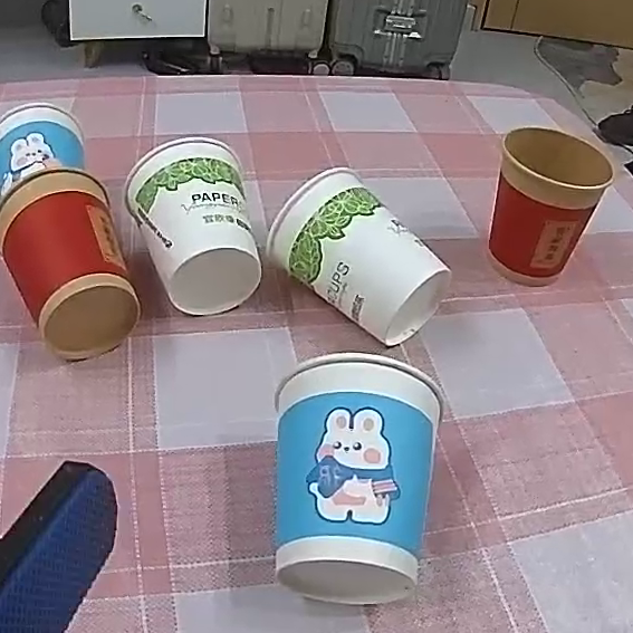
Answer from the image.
**Vertically in the image, from the blue bunny cup at column 354, row 478 to the red cup at column 67, row 264: up or down?
[A] up
[B] down**
A

**The red cup at column 67, row 264 is where the blue bunny cup at column 354, row 478 has to end up. Which way does it move, left or right?
[A] left
[B] right**
A

**Is the blue bunny cup at column 354, row 478 narrow enough for gripper fingers that max out at 2.7 cm?
[A] No
[B] Yes**
A

